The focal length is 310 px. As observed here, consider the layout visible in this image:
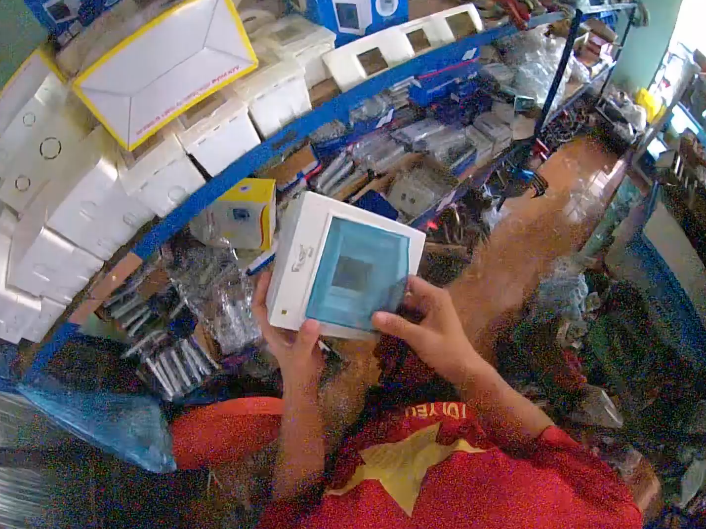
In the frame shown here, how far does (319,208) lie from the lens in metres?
0.299

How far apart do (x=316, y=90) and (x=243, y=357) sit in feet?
2.102

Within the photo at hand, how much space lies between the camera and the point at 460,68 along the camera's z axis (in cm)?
83.1

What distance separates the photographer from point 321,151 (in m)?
0.782

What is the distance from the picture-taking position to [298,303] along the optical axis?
303 millimetres

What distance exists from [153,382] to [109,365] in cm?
13.9

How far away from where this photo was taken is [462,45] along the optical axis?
81.6 centimetres

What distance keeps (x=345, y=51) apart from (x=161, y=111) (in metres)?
0.225

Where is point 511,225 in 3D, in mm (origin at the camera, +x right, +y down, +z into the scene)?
(882, -212, 1513)

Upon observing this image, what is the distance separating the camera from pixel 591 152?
158.6 centimetres

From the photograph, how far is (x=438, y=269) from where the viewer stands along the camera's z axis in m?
1.443

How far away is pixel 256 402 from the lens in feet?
2.250

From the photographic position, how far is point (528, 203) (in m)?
1.517

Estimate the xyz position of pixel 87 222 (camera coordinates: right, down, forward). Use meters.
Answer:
(-0.294, -0.046, 0.241)

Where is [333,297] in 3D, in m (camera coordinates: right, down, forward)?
(-0.021, 0.035, 0.325)
